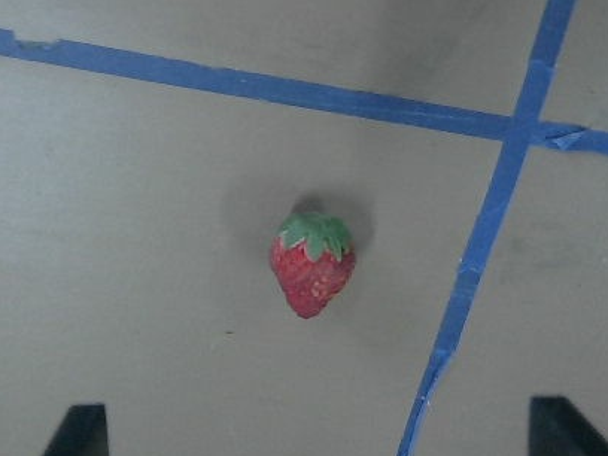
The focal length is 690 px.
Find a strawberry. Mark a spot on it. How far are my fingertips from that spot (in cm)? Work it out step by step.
Where the fingertips would meet: at (314, 417), depth ≈ 16.0 cm
Strawberry: at (310, 255), depth ≈ 24.9 cm
Ahead = object depth - fingertip depth = 24.9 - 16.0 = 8.9 cm
Right of the fingertips ≈ 0.5 cm
Down from the fingertips ≈ -2.6 cm
Total distance = sqrt(ahead^2 + right^2 + down^2) = sqrt(8.9^2 + 0.5^2 + (-2.6)^2) = 9.3 cm
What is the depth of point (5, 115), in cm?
25.8
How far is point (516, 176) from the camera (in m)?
0.27
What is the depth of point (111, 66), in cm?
25.1
